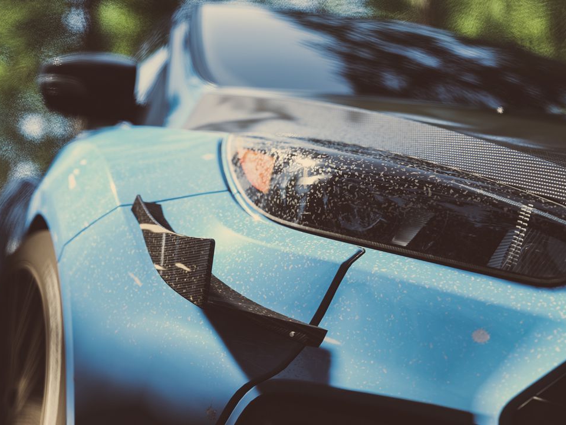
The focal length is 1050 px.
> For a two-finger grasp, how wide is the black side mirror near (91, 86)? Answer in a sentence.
The physical width of the black side mirror near (91, 86) comes out to 22 cm.
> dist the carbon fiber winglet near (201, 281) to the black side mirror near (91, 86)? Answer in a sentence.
The carbon fiber winglet near (201, 281) and the black side mirror near (91, 86) sit about 105 cm from each other.
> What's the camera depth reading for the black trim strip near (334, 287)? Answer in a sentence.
From the lens, the black trim strip near (334, 287) is about 137 cm away.
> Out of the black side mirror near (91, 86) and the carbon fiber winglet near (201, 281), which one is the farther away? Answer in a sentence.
Between the black side mirror near (91, 86) and the carbon fiber winglet near (201, 281), the greater distance from the camera belongs to the black side mirror.
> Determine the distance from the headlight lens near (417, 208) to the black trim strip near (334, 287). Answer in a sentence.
The Euclidean distance from the headlight lens near (417, 208) to the black trim strip near (334, 287) measures 16 cm.
